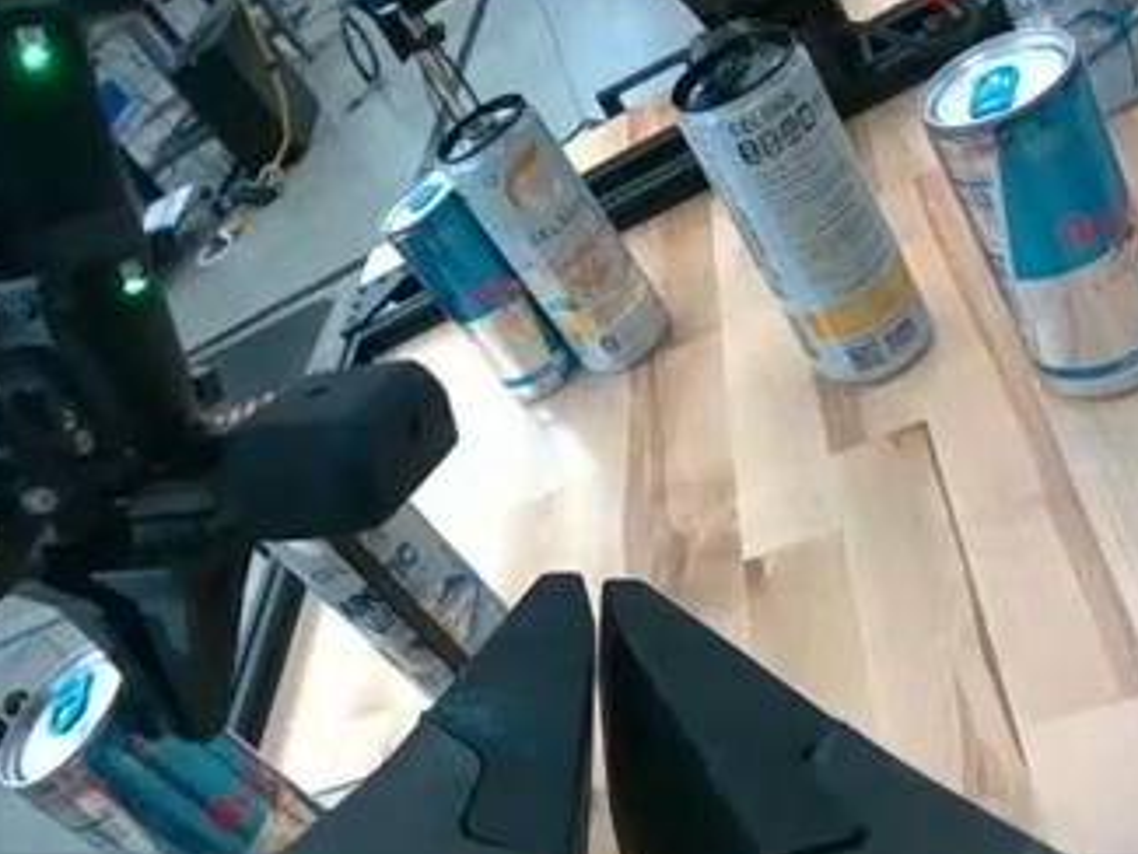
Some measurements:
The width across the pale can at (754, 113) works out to 0.055 m.
